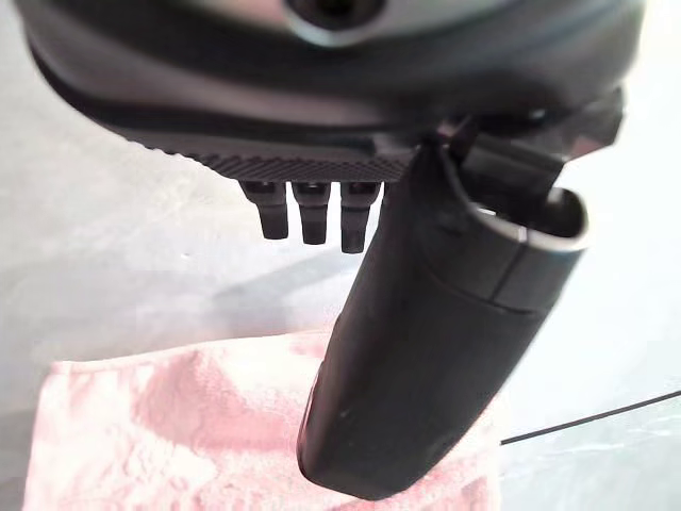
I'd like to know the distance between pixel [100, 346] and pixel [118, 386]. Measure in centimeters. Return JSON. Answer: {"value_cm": 7.0}
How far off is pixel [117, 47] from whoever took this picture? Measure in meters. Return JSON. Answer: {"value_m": 0.043}
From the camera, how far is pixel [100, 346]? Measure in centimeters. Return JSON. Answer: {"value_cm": 27.1}
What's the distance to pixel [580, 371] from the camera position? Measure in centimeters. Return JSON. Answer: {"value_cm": 36.8}
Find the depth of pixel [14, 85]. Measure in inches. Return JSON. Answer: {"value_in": 10.2}
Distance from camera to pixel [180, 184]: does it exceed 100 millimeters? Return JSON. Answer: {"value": true}
